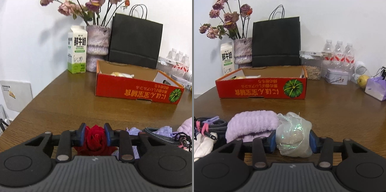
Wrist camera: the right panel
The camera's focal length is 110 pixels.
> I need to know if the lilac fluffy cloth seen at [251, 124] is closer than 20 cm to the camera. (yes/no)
Yes
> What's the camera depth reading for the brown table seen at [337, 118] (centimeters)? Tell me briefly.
Around 25.0 cm.
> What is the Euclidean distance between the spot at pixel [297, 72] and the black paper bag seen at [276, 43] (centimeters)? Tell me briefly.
They're about 18.2 cm apart.
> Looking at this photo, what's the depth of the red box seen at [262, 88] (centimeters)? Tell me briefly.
The camera is 33.6 cm from the red box seen at [262, 88].
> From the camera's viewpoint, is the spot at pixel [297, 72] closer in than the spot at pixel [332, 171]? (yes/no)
No
